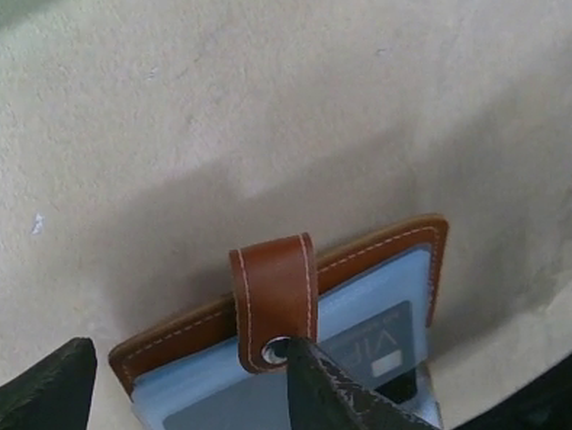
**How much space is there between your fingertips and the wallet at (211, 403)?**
Around 2.9 centimetres.

